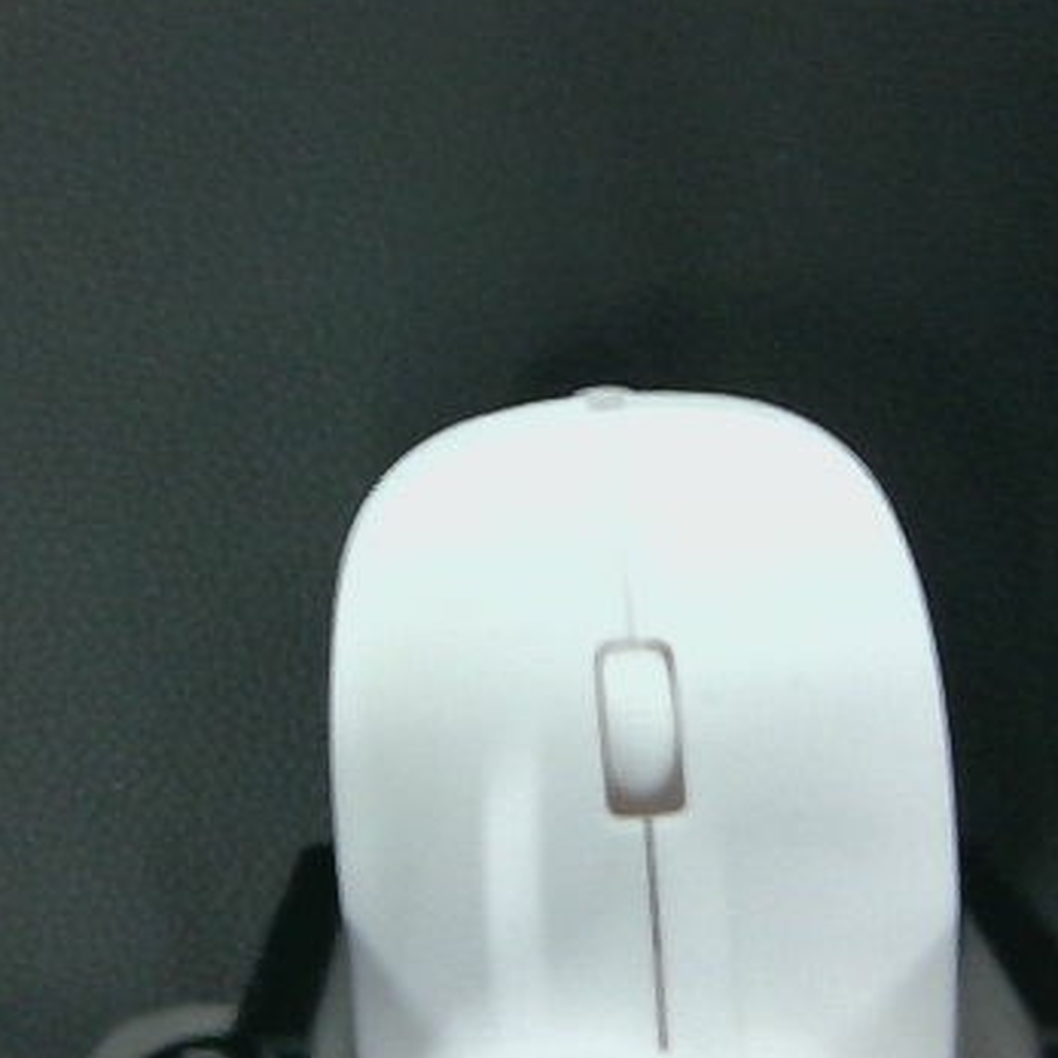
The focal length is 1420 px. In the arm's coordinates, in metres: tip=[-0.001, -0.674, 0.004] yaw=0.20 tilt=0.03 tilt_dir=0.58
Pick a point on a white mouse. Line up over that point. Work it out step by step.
White mouse: at (647, 827)
Going straight down, the gripper lands at: (642, 916)
Error right in the image ≈ -0.002 m
Error up in the image ≈ 0.021 m
Image right, in the arm's axes = (cos(yaw), sin(yaw)) = (cos(0.20), sin(0.20)) = (0.980, 0.199)
Image up, in the arm's axes = (-sin(yaw), cos(yaw)) = (-0.199, 0.980)
Move = error right × image right + error up × image up = -0.002 × (0.980, 0.199) + 0.021 × (-0.199, 0.980) = (-0.006, 0.020) m
Target = tip + move = (-0.001, -0.674) + (-0.006, 0.020) = (-0.007, -0.654) m
Length of the move = √((-0.006)² + 0.020²) = 0.021 m
Lined up before the move (within 0.02 m)? 0.021 ≥ 0.02, so no
